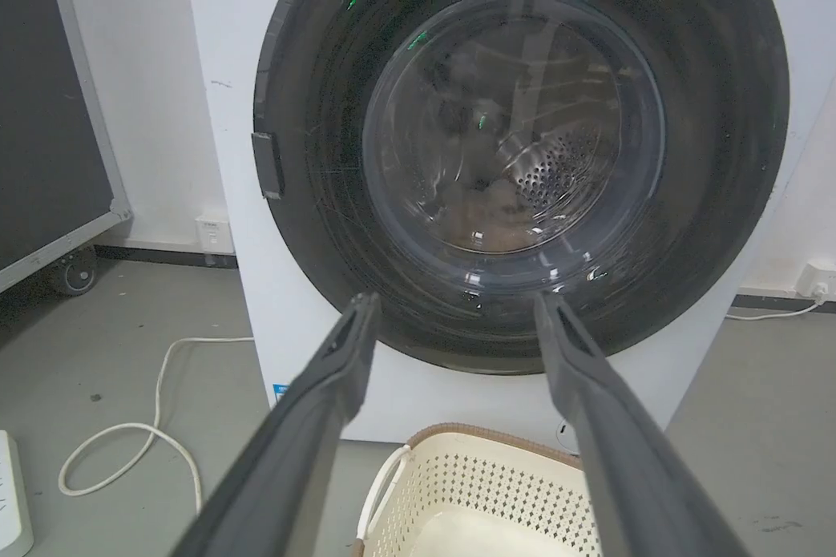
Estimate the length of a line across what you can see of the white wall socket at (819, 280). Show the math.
Physical span ≈ 10.6 cm
Edges: (811, 298), (829, 263)
Apparent span = √((829 − 811)² + (298 − 263)²) = 39 px
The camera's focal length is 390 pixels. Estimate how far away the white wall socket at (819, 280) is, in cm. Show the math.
Depth = focal length × physical span ÷ apparent span = 390 × 10.6 ÷ 39 = 106.0 cm
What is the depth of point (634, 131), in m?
0.41
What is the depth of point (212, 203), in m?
1.02
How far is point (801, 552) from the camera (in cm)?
54.7
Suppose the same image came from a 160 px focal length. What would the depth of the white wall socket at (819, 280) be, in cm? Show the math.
Depth = focal length × physical span ÷ apparent span = 160 × 10.6 ÷ 39 = 43.5 cm
